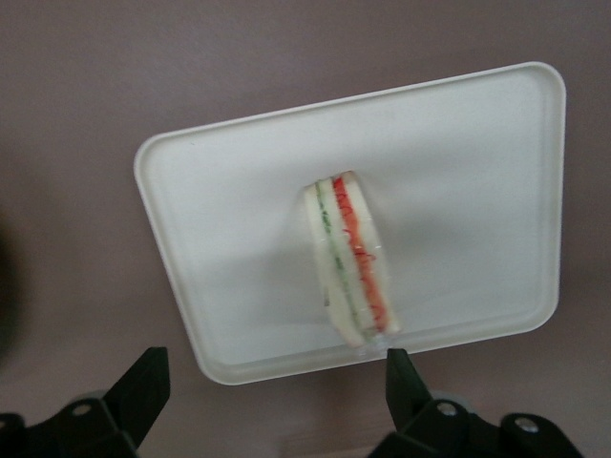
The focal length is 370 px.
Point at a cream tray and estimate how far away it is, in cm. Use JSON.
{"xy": [239, 210], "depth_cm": 34.6}
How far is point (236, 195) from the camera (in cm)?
34.1
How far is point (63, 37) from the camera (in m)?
0.298
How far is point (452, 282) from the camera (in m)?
0.376
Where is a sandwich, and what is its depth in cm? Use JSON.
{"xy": [348, 257], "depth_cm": 28.9}
